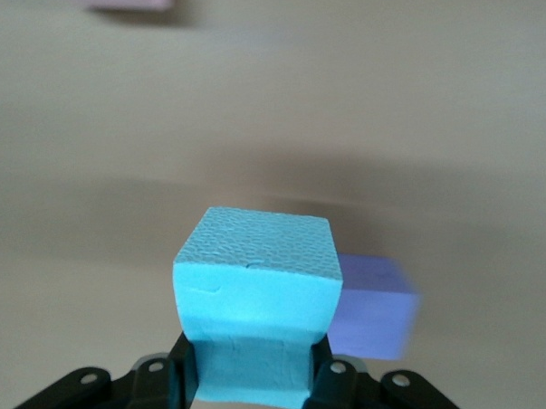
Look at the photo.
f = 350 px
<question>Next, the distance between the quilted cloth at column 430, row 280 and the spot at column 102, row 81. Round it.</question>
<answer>I don't see any quilted cloth in this image.</answer>
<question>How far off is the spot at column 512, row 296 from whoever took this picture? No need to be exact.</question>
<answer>I'd estimate 319 millimetres.</answer>
